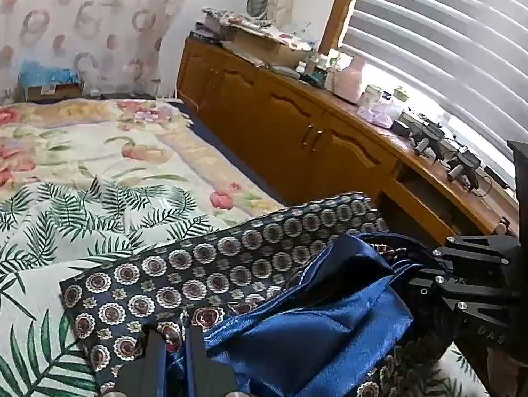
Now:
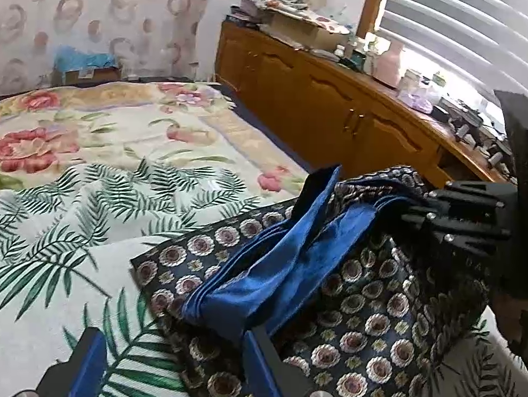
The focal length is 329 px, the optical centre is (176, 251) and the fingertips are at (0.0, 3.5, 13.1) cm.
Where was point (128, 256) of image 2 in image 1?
[58, 279]
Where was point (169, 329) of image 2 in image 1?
[89, 351]
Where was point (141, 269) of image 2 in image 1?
[68, 292]
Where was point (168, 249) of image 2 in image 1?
[95, 276]
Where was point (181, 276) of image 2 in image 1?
[104, 303]
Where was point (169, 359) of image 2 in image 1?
[87, 379]
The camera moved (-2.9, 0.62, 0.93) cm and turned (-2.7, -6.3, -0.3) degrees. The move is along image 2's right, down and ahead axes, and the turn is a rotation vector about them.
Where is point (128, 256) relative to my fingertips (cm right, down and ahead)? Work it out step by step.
Same point in image 1: (58, 279)
Lens distortion: too large to triangulate
Depth by eye ≈ 22.0 cm
Right of the camera = (x − centre x) × depth ÷ focal length = (128 − 176) × 22.0 ÷ 329 = -3.2 cm
Down from the camera = (y − centre y) × depth ÷ focal length = (256 − 251) × 22.0 ÷ 329 = 0.3 cm
Offset = (right, down, depth) − fingertips = (-3.2, 0.3, 22.0) − (0.0, 3.5, 13.1) = (-3.2, -3.2, 8.9) cm
Between the fingers? no
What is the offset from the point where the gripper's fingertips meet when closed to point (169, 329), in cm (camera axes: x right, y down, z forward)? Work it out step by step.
Same point in image 1: (89, 351)
Lens distortion: too large to triangulate
Depth by eye ≈ 18.1 cm
Right of the camera = (x − centre x) × depth ÷ focal length = (169 − 176) × 18.1 ÷ 329 = -0.4 cm
Down from the camera = (y − centre y) × depth ÷ focal length = (329 − 251) × 18.1 ÷ 329 = 4.3 cm
Offset = (right, down, depth) − fingertips = (-0.4, 4.3, 18.1) − (0.0, 3.5, 13.1) = (-0.4, 0.8, 5.0) cm
Between the fingers? no
